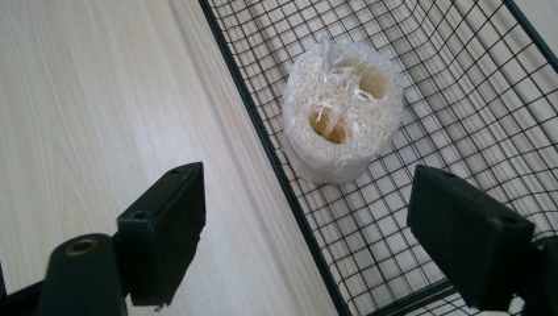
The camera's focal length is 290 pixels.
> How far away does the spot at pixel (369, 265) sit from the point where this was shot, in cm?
20.0 cm
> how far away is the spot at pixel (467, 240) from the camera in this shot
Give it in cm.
7.2 cm
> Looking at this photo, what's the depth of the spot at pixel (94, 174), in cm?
23.8 cm
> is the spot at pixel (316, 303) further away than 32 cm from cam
No
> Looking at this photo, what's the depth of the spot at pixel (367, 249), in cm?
20.2 cm
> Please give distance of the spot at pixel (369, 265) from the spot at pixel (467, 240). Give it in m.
0.140 m
